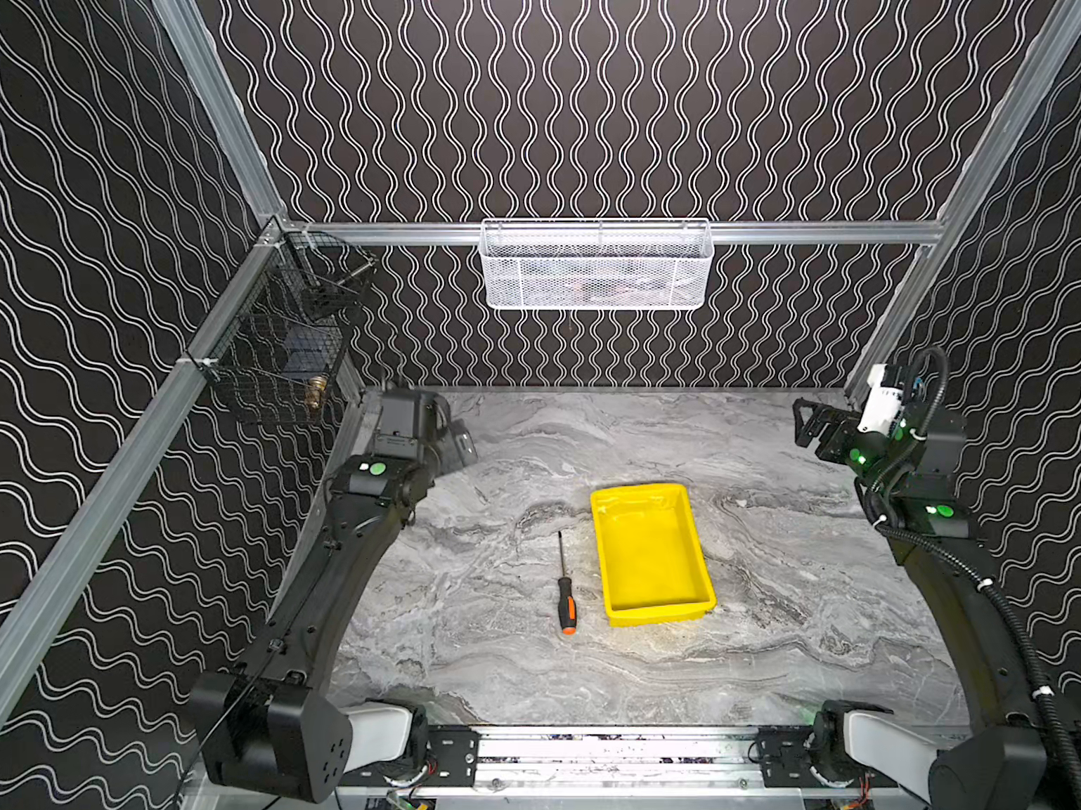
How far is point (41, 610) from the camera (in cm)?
49.8
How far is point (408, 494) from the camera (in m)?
0.547
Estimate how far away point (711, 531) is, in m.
0.998
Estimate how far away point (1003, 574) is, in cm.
81.9
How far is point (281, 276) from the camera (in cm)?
98.8
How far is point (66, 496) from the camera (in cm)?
56.3
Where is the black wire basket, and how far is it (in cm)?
(278, 353), 95.8 cm
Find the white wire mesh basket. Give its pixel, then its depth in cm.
(613, 265), 61.6 cm
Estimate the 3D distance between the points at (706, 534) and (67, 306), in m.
0.951
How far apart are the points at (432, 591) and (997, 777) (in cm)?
77.9
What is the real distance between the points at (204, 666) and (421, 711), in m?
0.354
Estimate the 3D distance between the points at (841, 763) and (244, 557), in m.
0.945
